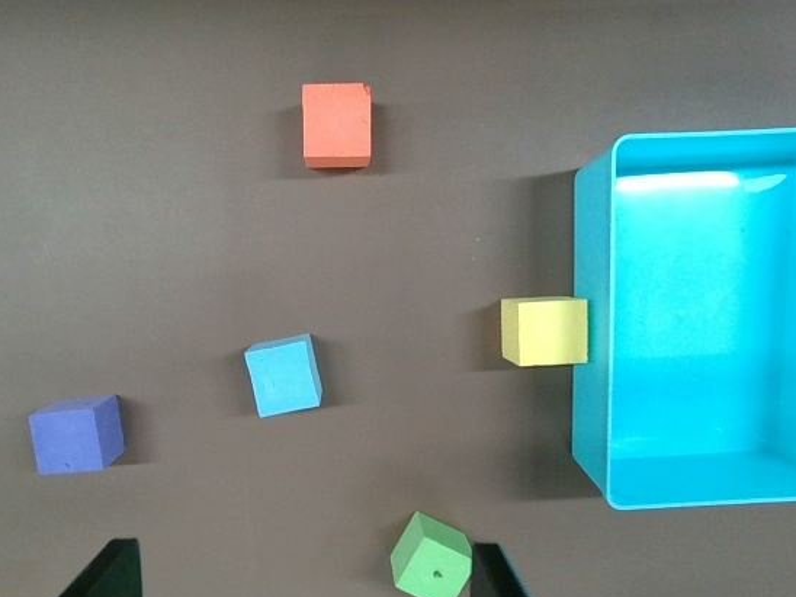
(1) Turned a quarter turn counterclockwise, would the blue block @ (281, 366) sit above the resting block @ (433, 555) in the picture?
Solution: no
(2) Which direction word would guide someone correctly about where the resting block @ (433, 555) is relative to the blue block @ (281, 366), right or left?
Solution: right
